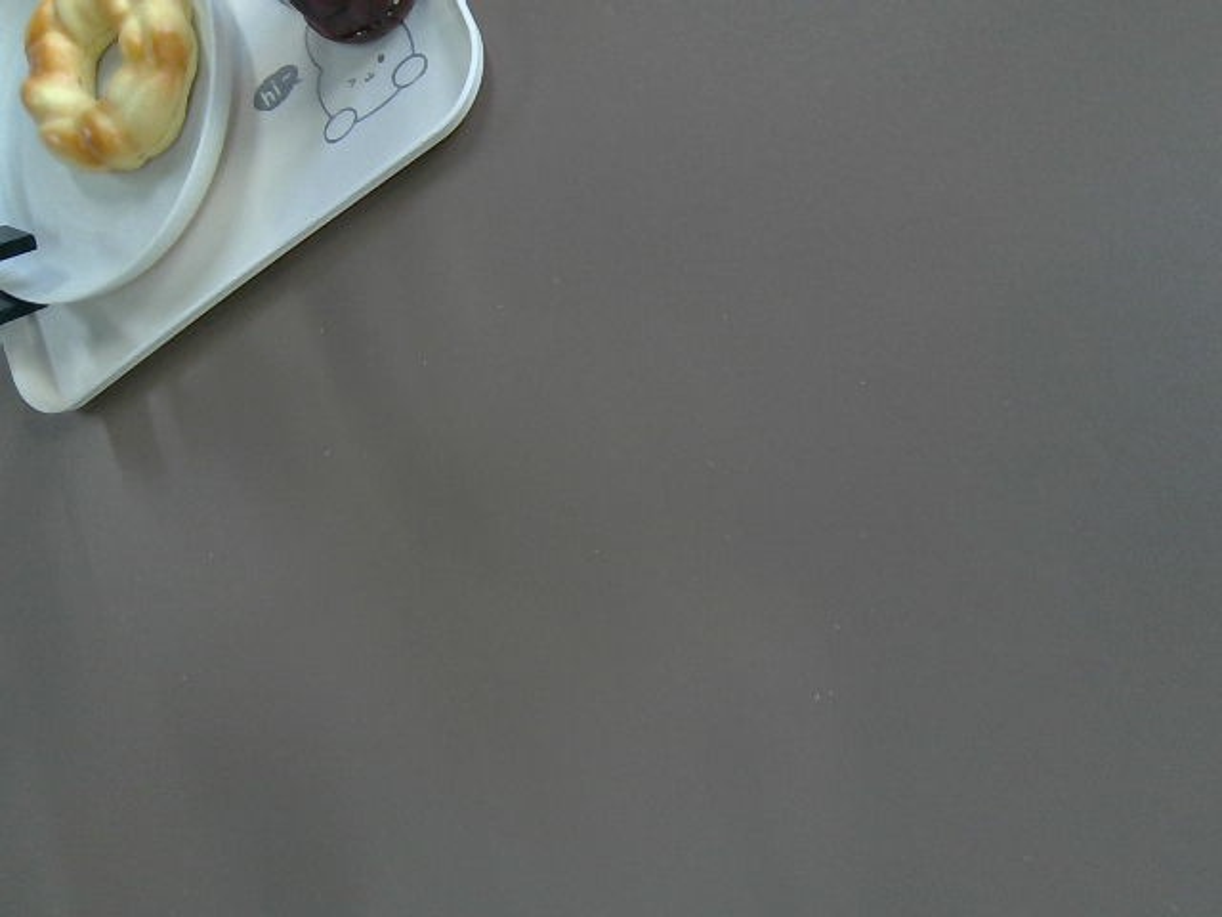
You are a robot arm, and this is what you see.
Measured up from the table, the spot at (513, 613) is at 0mm.
